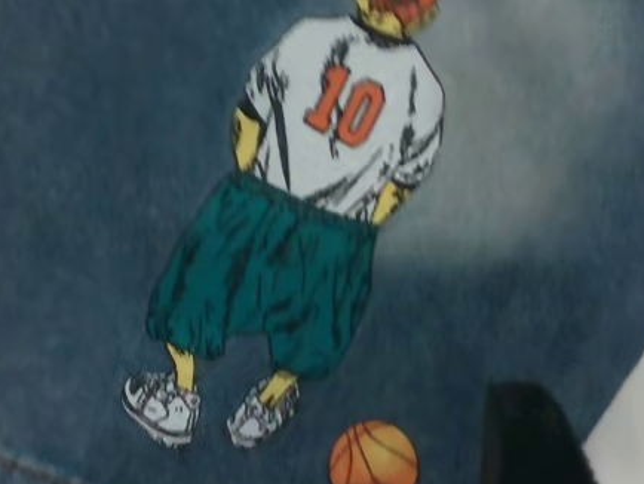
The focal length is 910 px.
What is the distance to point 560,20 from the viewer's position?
0.289m

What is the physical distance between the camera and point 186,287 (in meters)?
0.277

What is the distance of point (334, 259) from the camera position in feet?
0.922

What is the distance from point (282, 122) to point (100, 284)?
0.074 metres

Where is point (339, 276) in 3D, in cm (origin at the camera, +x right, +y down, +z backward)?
(0.5, 1.1, -28.2)

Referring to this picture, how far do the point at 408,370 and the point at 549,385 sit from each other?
1.78 inches

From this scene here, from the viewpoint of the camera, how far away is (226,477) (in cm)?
28.1

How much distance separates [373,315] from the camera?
0.933ft

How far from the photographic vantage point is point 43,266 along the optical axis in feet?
0.895

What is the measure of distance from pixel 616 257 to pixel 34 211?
181mm

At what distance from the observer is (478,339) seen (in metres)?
0.287

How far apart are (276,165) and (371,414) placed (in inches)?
6.81

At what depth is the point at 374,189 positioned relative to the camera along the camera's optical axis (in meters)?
0.281

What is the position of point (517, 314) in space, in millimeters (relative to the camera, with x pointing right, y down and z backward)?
(62, 23, -288)

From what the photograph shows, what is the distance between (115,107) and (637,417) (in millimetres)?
193

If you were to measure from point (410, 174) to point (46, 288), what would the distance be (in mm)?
116

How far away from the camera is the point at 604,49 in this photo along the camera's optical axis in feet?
0.953

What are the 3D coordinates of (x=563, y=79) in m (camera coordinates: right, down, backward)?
(0.076, -0.051, -0.289)
